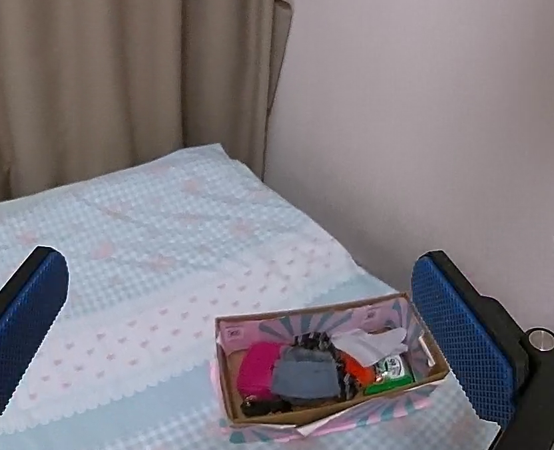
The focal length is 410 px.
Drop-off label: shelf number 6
I'd like the distance from the camera to the small open cardboard box at (431, 383). In centimetres, please. Reply in plain English.

The depth is 55.3 cm.

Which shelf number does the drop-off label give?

The label gives shelf number 6.

How far is the white cloth at (367, 342) located from the light blue checked cover at (120, 248) in centimetres? Reply in plain English.

Looks like 53.4 cm.

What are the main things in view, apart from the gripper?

Bed, open box of items, curtain, wall

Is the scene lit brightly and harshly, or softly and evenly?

The scene is lit softly and fairly evenly.

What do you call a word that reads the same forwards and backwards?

A word that reads the same both ways is called a palindrome.

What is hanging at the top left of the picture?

A brown curtain

